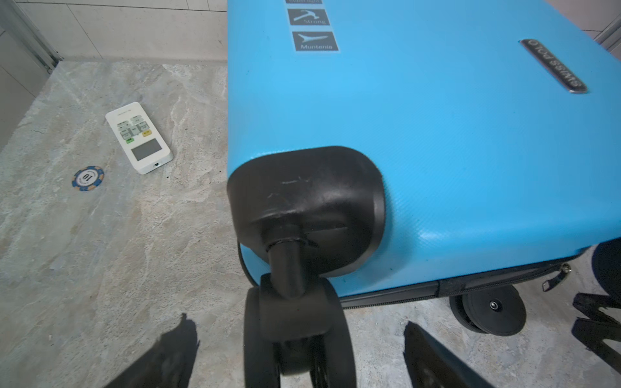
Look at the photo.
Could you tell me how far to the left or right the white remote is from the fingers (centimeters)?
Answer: 22.7 left
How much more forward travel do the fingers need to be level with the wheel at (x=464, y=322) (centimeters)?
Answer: 11.4
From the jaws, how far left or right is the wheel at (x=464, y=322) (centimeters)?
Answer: 20.3 right
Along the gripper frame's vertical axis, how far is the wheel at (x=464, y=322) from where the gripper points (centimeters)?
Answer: 15.1 down
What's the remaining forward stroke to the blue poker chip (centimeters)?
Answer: 24.7
